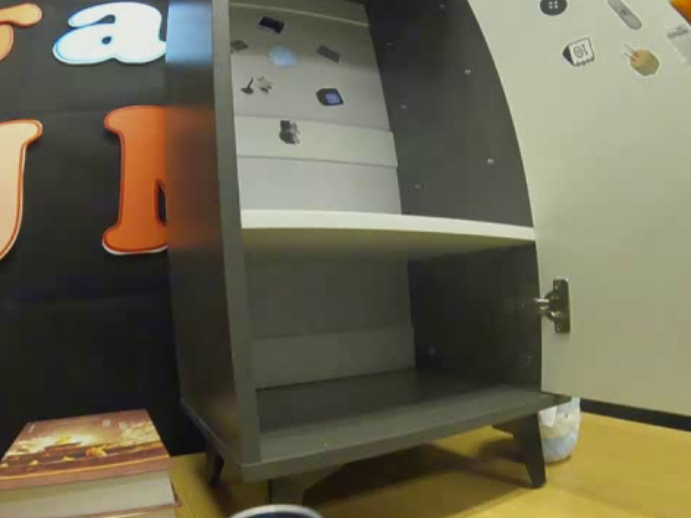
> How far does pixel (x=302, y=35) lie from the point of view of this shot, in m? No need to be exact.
The camera sees pixel (x=302, y=35) at a depth of 0.76 metres.
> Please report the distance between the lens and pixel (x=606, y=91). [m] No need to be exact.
Along the camera's viewing axis, pixel (x=606, y=91) is 0.41 metres out.
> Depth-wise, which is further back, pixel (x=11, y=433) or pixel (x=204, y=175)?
Between pixel (x=11, y=433) and pixel (x=204, y=175), the more distant from the lens is pixel (x=11, y=433).
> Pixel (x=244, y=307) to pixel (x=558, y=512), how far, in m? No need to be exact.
Measured point to point, pixel (x=244, y=307) and pixel (x=558, y=512) are 0.41 metres apart.
